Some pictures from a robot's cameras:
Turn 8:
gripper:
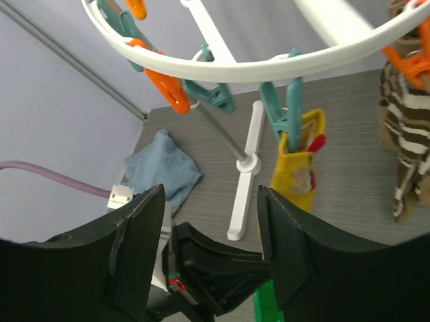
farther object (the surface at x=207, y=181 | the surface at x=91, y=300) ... the surface at x=207, y=181
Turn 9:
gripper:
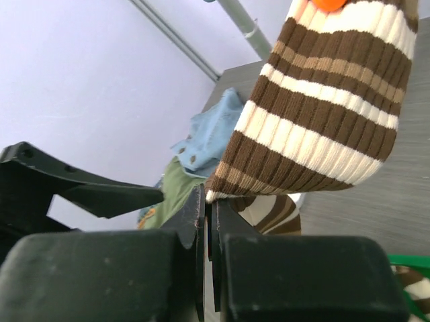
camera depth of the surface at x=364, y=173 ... 12 centimetres
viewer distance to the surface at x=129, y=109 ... 85 centimetres
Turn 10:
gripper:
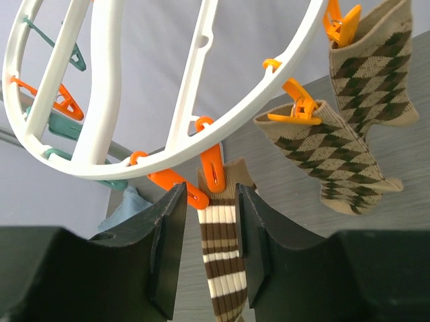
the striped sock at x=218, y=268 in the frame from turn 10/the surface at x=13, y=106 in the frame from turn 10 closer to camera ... the striped sock at x=218, y=268 in the frame from turn 10
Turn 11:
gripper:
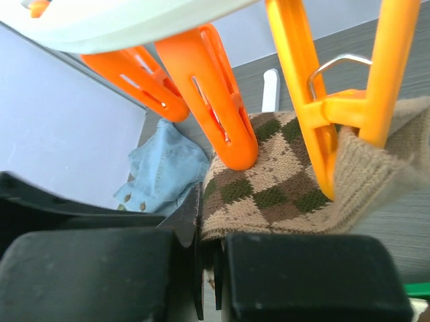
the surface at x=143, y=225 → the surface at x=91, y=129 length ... 71 centimetres
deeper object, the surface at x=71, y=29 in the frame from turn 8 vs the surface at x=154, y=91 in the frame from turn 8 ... the surface at x=154, y=91 in the frame from turn 8
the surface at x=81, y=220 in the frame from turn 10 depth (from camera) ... 91 centimetres
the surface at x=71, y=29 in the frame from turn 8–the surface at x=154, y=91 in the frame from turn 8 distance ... 30 centimetres
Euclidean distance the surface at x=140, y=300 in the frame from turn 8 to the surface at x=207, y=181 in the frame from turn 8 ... 60 centimetres
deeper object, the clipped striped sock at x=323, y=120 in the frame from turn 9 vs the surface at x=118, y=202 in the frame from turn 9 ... the surface at x=118, y=202 in the frame from turn 9
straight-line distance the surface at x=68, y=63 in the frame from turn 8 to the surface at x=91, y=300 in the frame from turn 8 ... 96 centimetres
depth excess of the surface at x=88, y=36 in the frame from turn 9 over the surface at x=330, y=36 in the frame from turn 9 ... 64 centimetres
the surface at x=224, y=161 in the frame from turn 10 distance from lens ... 70 centimetres
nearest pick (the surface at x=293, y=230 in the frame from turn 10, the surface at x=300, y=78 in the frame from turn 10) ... the surface at x=293, y=230 in the frame from turn 10
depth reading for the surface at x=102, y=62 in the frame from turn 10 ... 20 centimetres
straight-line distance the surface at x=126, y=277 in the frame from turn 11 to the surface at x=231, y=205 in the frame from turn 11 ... 8 centimetres
